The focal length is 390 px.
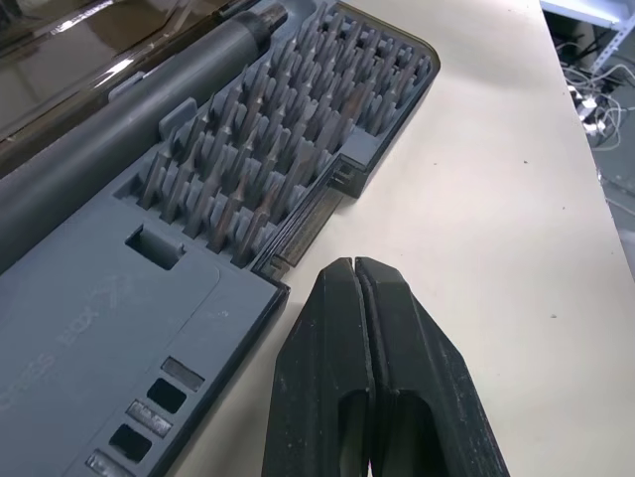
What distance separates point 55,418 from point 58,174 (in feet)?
0.192

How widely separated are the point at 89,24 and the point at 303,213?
0.375ft

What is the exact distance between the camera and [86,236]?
10.0 cm

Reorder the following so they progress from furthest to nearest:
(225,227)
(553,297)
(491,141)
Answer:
(491,141) → (553,297) → (225,227)

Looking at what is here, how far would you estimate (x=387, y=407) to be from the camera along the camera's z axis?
5.8 cm

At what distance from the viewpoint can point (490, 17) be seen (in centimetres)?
21.6

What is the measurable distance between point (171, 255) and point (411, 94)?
0.339 ft

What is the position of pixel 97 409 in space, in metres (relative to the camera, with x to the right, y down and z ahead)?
(-0.045, 0.035, 0.080)

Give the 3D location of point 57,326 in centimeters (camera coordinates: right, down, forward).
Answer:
(-5.9, 2.0, 8.7)

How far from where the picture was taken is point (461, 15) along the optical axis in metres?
0.213

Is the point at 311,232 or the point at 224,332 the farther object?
the point at 311,232

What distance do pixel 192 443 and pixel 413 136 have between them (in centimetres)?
13.2

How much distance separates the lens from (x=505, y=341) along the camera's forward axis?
11.9cm

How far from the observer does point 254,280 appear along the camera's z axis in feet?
0.326

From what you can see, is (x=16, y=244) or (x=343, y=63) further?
(x=343, y=63)

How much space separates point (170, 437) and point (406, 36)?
0.157m

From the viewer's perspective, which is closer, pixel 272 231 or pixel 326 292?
pixel 326 292

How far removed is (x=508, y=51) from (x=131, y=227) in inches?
7.98

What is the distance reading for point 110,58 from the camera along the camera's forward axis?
0.140 m

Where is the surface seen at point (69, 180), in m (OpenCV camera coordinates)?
(-0.064, -0.015, 0.100)

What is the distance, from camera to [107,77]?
13.4 cm

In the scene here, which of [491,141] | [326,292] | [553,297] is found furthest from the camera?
[491,141]

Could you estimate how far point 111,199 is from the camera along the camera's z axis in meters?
0.107
